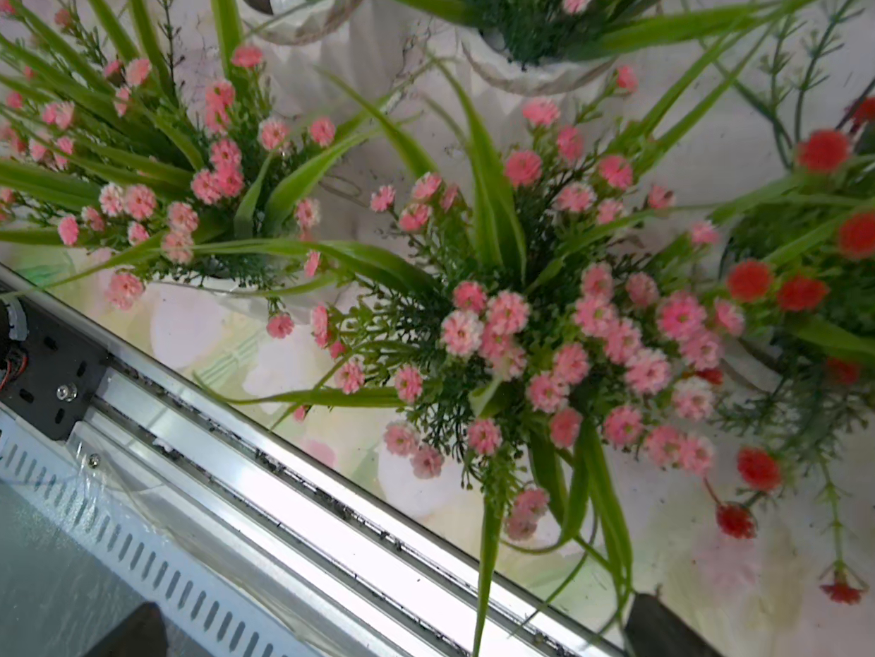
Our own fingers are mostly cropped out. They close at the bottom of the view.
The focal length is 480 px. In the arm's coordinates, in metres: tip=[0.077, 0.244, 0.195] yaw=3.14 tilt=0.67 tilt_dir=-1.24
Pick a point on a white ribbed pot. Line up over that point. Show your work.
White ribbed pot: at (348, 32)
Where the gripper would land: (474, 506)
Offset right in the picture: about -0.056 m
Offset up in the picture: about 0.238 m
Picture right, in the arm's axes = (cos(yaw), sin(yaw)) = (cos(3.14), sin(3.14)) = (-1.000, 0.002)
Picture up, in the arm's axes = (-sin(yaw), cos(yaw)) = (-0.002, -1.000)
Move = offset right * picture right + offset up * picture up = -0.056 * (-1.000, 0.002) + 0.238 * (-0.002, -1.000) = (0.056, -0.238) m
Goal = tip + move = (0.077, 0.244) + (0.056, -0.238) = (0.133, 0.006) m
Length of the move = sqrt(0.056^2 + (-0.238)^2) = 0.244 m
Lined up to begin with (within 0.02 m)? 0.244 >= 0.02, so no
